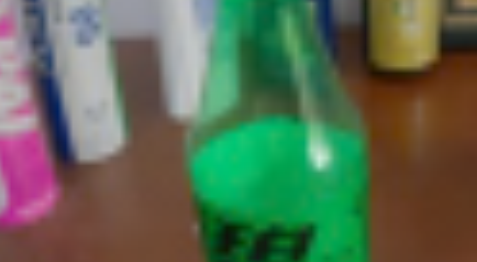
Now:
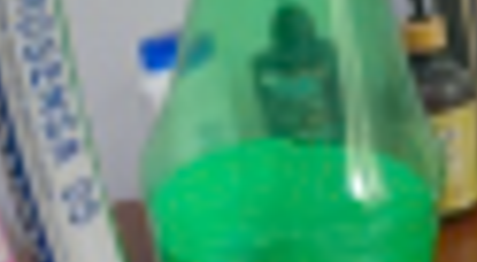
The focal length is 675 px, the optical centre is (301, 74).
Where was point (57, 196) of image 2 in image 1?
[66, 18]
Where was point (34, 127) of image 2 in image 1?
out of view
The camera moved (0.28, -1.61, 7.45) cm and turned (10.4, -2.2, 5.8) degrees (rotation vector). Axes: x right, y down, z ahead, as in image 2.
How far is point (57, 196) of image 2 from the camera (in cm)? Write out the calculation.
In image 1: (66, 18)
Lens distortion: too large to triangulate
Depth by eye ≈ 42.4 cm
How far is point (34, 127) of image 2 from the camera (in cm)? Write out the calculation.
In image 1: out of view, so can't triangulate
Depth by eye ≈ 41.1 cm
